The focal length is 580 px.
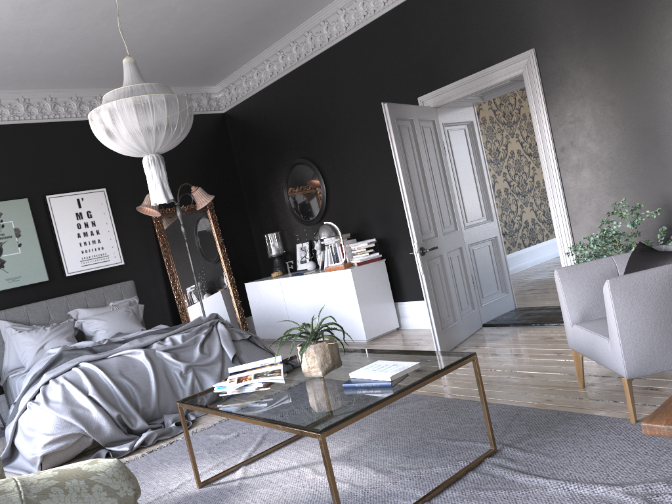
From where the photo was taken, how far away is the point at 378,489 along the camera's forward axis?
3.01m

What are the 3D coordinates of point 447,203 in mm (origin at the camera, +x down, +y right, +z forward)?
(-614, 1140, 5963)

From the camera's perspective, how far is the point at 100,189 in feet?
25.6

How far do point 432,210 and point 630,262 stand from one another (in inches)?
91.5

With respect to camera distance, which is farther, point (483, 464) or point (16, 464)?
point (16, 464)

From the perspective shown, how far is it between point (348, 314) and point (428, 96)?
2.58 m

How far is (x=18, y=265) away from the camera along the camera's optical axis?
708 cm

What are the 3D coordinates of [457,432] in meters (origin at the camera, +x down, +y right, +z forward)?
(1.02, 0.73, 3.52)

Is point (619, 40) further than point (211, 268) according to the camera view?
No

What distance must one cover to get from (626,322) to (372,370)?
1.35 metres

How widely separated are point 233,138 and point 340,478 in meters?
6.83

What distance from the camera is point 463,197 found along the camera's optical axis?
6.33 metres

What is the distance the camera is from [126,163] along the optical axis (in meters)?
8.10

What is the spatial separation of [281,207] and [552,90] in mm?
4413

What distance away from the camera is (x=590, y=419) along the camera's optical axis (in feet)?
10.8

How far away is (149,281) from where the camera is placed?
8.15 meters

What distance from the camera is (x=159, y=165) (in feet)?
14.6

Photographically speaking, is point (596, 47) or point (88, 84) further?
point (88, 84)

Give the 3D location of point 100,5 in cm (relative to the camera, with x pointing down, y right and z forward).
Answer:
(-243, -222, 549)

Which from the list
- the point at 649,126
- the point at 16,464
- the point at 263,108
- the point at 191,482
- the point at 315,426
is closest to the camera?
the point at 315,426

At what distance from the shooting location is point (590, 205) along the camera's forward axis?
16.6 feet

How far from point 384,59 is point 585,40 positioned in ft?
7.53

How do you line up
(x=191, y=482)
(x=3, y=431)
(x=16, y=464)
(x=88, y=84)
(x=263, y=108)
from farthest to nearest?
(x=263, y=108) → (x=88, y=84) → (x=3, y=431) → (x=16, y=464) → (x=191, y=482)
